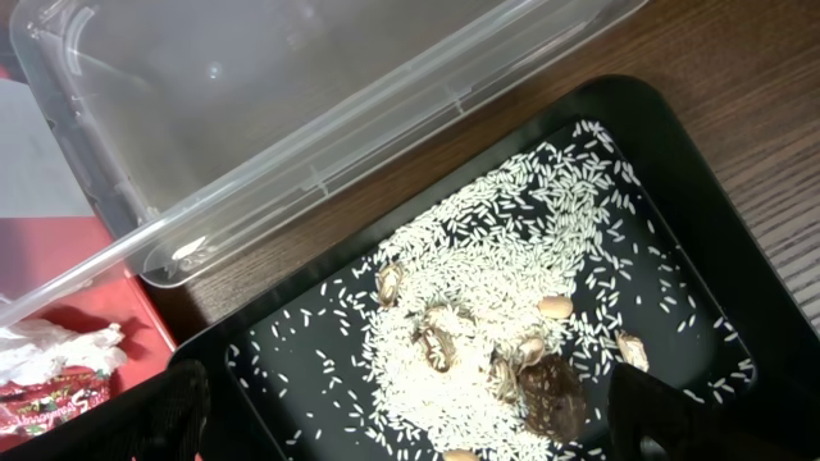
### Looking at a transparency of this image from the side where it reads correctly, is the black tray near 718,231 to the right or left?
Right

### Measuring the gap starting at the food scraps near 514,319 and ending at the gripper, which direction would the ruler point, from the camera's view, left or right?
Left

